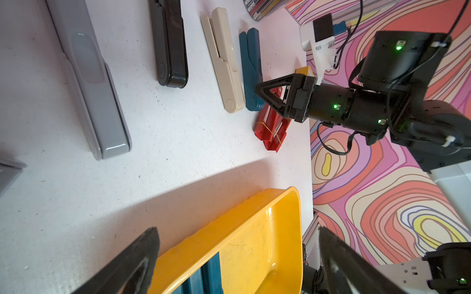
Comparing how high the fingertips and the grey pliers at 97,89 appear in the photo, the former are lower.
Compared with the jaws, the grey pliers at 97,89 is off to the left.
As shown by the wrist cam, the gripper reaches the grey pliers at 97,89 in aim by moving up.
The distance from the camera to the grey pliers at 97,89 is 13.2 centimetres.
